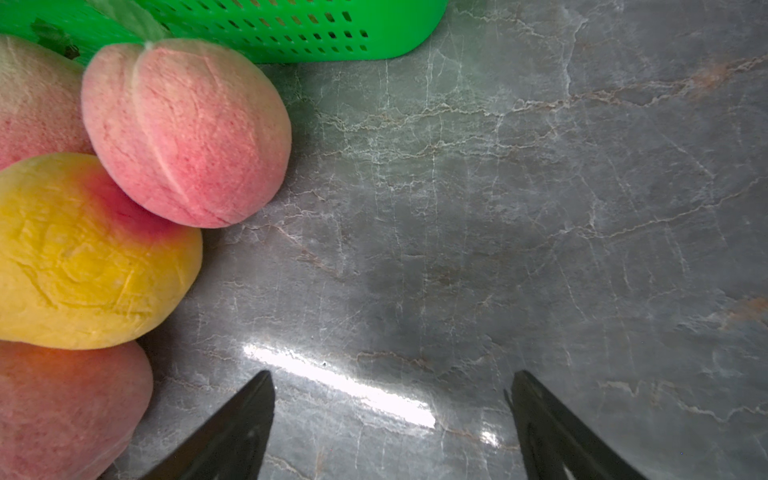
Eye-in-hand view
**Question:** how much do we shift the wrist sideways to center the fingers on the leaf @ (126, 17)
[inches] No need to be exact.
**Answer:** Around 4 inches left.

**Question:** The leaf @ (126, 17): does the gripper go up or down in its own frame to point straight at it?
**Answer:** The gripper should go up.

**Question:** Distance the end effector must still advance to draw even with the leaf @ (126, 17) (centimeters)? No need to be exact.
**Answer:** Roughly 6 centimeters.

